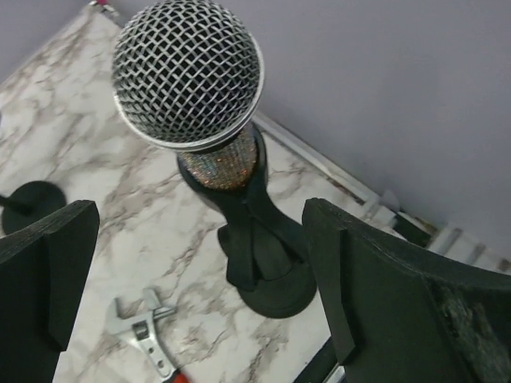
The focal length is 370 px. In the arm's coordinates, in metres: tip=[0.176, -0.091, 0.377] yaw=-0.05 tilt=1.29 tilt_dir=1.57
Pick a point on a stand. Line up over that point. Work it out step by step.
Stand: pixel (262, 242)
Where the gripper would land: (264, 285)
Gap right in the image: about 0.022 m
Gap up in the image: about -0.007 m (as if seen from straight overhead; perspective puts the point's pixel above the landing spot)
Image right, in the arm's axes = (cos(yaw), sin(yaw)) = (cos(-0.05), sin(-0.05)) = (0.999, -0.050)
Image up, in the arm's axes = (-sin(yaw), cos(yaw)) = (0.050, 0.999)
Move = gap right * image right + gap up * image up = 0.022 * (0.999, -0.050) + (-0.007) * (0.050, 0.999) = (0.022, -0.008) m
Target = tip + move = (0.176, -0.091) + (0.022, -0.008) = (0.198, -0.099) m
Length of the move = sqrt(0.022^2 + (-0.008)^2) = 0.023 m
Lined up before the move (within 0.02 m)? 0.023 >= 0.02, so no
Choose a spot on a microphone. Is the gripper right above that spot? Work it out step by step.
Microphone: pixel (188, 63)
Where the gripper would land: (264, 285)
Gap right in the image: about 0.011 m (as if seen from straight overhead; perspective puts the point's pixel left of the landing spot)
Gap up in the image: about 0.026 m
Image right, in the arm's axes = (cos(yaw), sin(yaw)) = (cos(-0.05), sin(-0.05)) = (0.999, -0.050)
Image up, in the arm's axes = (-sin(yaw), cos(yaw)) = (0.050, 0.999)
Move = gap right * image right + gap up * image up = 0.011 * (0.999, -0.050) + 0.026 * (0.050, 0.999) = (0.012, 0.025) m
Target = tip + move = (0.176, -0.091) + (0.012, 0.025) = (0.188, -0.066) m
Length of the move = sqrt(0.012^2 + 0.025^2) = 0.028 m
Lined up (within 0.02 m)? 0.028 >= 0.02, so no
